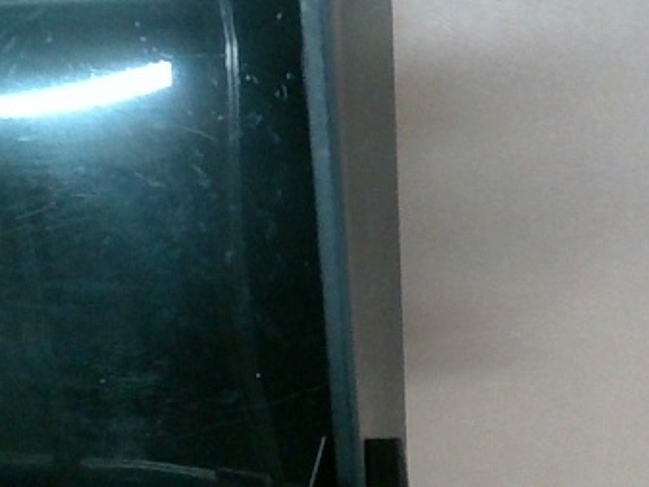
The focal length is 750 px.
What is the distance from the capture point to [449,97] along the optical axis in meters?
0.249

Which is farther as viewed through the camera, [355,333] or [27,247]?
[27,247]

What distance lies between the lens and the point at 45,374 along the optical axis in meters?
0.262

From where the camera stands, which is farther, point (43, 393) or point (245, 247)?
point (43, 393)

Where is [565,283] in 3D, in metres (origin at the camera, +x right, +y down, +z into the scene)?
(0.088, 0.015, 0.264)

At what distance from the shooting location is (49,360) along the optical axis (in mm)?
260

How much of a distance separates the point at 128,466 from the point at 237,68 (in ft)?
0.460

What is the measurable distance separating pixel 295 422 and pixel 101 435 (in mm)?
68

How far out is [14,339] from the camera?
26.1cm

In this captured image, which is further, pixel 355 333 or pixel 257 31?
pixel 257 31

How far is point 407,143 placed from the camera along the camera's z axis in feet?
0.841

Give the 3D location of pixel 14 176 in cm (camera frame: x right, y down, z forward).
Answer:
(-9.5, -2.1, 24.2)

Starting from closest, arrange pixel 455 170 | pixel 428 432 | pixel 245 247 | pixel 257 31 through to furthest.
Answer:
pixel 257 31
pixel 245 247
pixel 455 170
pixel 428 432

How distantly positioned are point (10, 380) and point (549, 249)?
190 millimetres

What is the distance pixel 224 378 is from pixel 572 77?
0.152m

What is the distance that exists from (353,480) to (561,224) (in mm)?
158

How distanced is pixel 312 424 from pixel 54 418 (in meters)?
0.089

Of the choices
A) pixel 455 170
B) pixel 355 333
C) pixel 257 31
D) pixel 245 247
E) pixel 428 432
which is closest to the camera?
pixel 355 333

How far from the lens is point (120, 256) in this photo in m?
0.243

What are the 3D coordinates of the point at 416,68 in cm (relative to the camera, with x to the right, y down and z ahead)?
(3.1, -5.9, 24.7)

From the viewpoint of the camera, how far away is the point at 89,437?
26.4 cm

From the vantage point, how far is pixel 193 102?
0.726ft

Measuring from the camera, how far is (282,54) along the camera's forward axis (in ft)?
0.689
